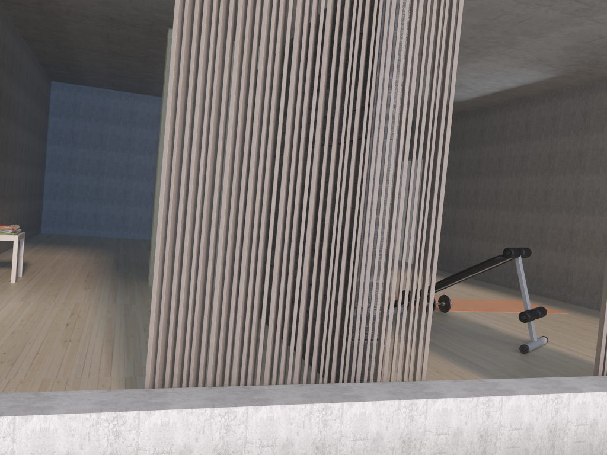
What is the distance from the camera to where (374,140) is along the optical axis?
200 cm

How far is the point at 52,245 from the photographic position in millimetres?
7836

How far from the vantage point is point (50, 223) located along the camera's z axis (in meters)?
9.65

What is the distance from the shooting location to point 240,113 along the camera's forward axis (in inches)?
71.8

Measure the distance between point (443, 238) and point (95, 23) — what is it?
637cm

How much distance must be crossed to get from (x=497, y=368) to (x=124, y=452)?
251 centimetres

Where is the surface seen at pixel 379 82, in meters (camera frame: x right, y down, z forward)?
(0.29, -0.55, 1.99)

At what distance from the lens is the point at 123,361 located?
2.82 m

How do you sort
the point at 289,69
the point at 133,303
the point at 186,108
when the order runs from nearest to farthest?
the point at 186,108 < the point at 289,69 < the point at 133,303

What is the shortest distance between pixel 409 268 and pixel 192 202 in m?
0.88

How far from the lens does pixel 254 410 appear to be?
66.7 inches

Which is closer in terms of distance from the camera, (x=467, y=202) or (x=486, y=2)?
(x=486, y=2)

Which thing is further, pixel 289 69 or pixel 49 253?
pixel 49 253

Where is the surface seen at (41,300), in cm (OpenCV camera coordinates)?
(-206, 57, 413)

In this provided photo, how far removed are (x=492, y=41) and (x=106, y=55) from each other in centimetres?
508

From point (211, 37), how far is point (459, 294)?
18.0 feet

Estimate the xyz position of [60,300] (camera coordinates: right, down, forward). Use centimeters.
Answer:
(-193, 58, 417)

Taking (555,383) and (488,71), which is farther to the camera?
(488,71)

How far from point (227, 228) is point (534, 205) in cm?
643

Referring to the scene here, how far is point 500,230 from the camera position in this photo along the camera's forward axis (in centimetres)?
790

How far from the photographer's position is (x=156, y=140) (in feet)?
33.3

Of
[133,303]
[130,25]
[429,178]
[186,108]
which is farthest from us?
[130,25]

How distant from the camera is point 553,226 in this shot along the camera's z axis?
22.7 ft
